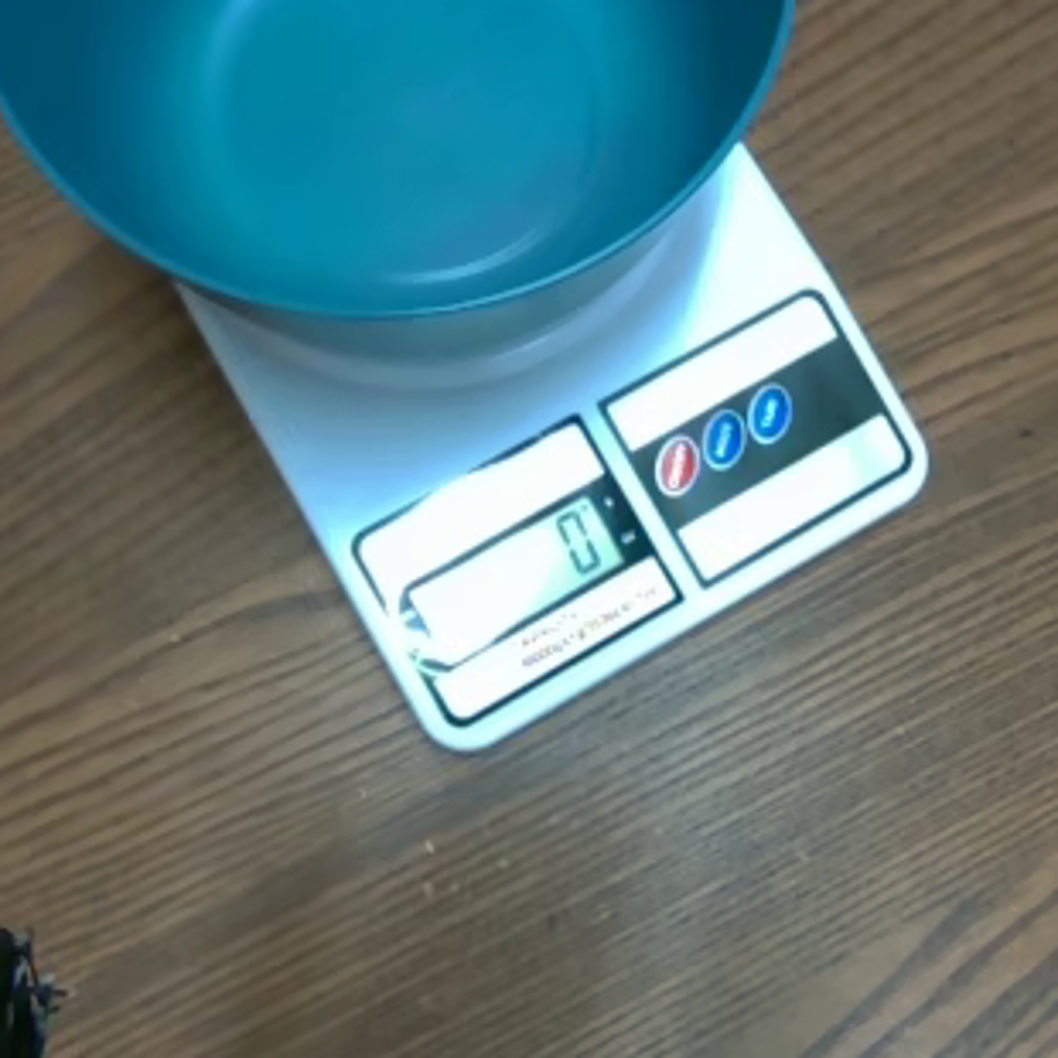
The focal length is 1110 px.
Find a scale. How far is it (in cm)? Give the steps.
Location: (564, 482)
Edges: (316, 531), (814, 254)
Apparent size = sqrt((814 - 316)^2 + (531 - 254)^2) = 570 px
Actual size ≈ 15.0 cm
Distance from the camera = focal length * actual size / apparent size = 1110 * 15.0 / 570 = 29.2 cm
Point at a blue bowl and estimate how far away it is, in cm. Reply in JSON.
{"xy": [360, 148], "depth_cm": 27.9}
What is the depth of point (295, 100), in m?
0.28
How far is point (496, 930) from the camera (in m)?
0.28
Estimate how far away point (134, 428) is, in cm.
30.4
